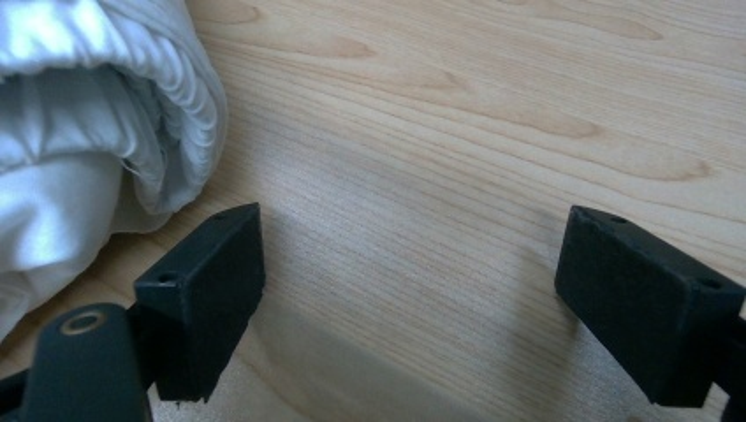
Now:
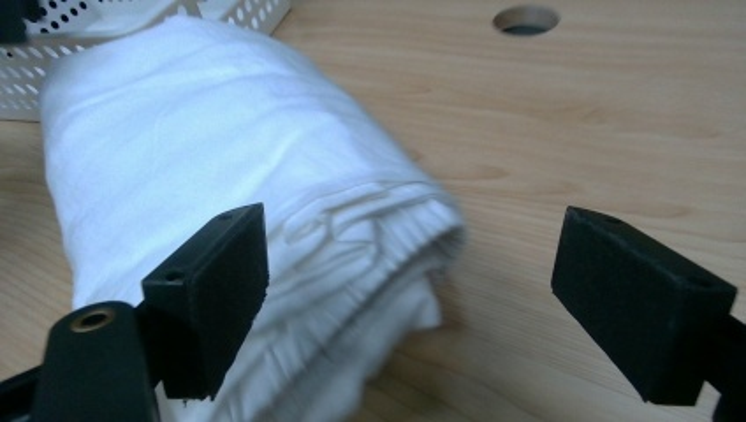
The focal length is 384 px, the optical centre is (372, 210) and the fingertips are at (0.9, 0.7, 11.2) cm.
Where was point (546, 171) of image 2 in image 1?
[428, 57]
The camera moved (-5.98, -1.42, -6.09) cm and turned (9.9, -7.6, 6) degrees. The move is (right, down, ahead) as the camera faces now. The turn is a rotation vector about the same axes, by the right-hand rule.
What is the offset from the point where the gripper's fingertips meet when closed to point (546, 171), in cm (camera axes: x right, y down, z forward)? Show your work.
Same point in image 1: (428, 57)
Lens distortion: small
With the camera's turn undone = (428, 57) rotated by (-9.9, 7.6, -6) degrees = (464, 119)
Disparity in x = 464 - 546 = -82 px
Pixels from centre = 464 - 372 = 92 px
Depth = (focal length * move right - pixels from centre * move ahead) / disparity = (384 * (-5.98) - 92 * (-6.09)) / (-82) = (-2296.32 - (-560.28)) / (-82) = -1736.04 / (-82) = 21.2 cm
Right of the camera = (x - centre x) * depth / focal length = (546 - 372) * 21.2 / 384 = 9.6 cm
Down from the camera = (y - centre y) * depth / focal length = (171 - 210) * 21.2 / 384 = -2.2 cm
Offset = (right, down, depth) - fingertips = (9.6, -2.2, 21.2) - (0.9, 0.7, 11.2) = (8.7, -2.9, 10.0) cm
Between the fingers? no
